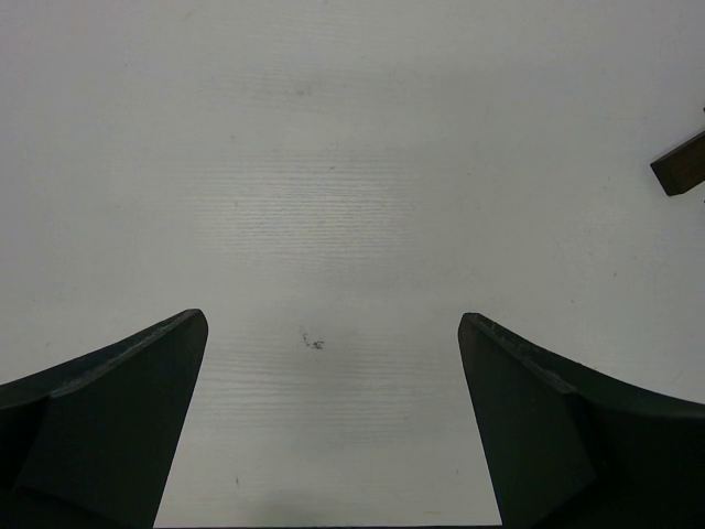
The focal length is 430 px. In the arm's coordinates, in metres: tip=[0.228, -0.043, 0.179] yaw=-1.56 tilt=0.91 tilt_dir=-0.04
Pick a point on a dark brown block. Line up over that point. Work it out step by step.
Dark brown block: pixel (679, 170)
Where the gripper would land: (325, 300)
Offset right in the picture ≈ 0.264 m
Offset up in the picture ≈ 0.098 m
Picture right, in the arm's axes = (cos(yaw), sin(yaw)) = (cos(-1.56), sin(-1.56)) = (0.011, -1.000)
Picture up, in the arm's axes = (-sin(yaw), cos(yaw)) = (1.000, 0.011)
Move = offset right × picture right + offset up × picture up = 0.264 × (0.011, -1.000) + 0.098 × (1.000, 0.011) = (0.101, -0.263) m
New position = tip + move = (0.228, -0.043) + (0.101, -0.263) = (0.329, -0.306) m
Length of the move = √(0.101² + (-0.263)²) = 0.282 m
Lined up already (within 0.02 m)? 0.282 ≥ 0.02, so no
